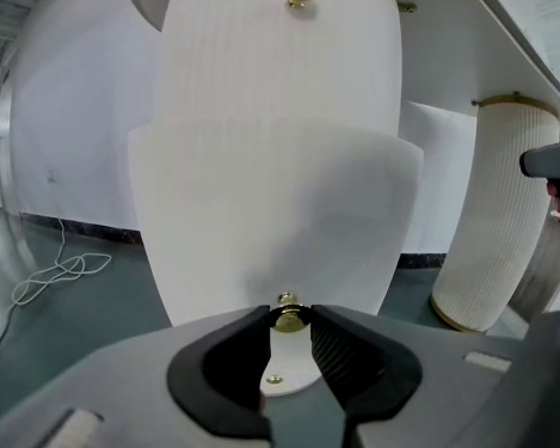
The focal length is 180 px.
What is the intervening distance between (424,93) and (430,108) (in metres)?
0.066

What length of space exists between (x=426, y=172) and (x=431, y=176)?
0.104ft

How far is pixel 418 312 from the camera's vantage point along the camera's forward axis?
1.699 feet

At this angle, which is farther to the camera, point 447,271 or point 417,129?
point 417,129

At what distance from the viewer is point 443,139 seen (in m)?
0.547

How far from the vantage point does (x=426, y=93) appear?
50.6 centimetres

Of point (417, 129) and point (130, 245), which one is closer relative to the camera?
point (417, 129)

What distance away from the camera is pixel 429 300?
1.823ft

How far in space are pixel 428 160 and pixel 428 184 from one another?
103 mm

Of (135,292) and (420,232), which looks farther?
(420,232)

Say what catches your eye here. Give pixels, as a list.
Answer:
- drawer [280, 216]

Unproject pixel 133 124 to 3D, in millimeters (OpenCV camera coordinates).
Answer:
(-665, -441, 628)

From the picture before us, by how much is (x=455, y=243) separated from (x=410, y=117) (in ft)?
1.637

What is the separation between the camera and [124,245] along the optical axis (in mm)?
811

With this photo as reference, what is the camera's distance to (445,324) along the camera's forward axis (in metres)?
0.442

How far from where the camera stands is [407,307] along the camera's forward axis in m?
0.546

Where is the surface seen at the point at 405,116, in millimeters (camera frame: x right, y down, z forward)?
(480, -419, 544)

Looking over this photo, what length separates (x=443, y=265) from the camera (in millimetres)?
506
